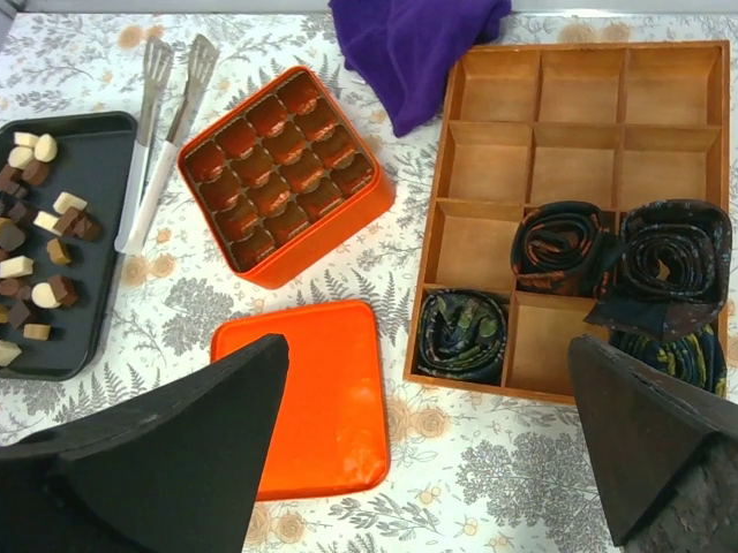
Input: From the wrist camera's view, which side of the orange lid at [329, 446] faces toward the gripper: right or left?
Output: right
Input: To nudge the orange lid with the gripper, which way should the gripper head, left or right, from the camera's view?
Output: left
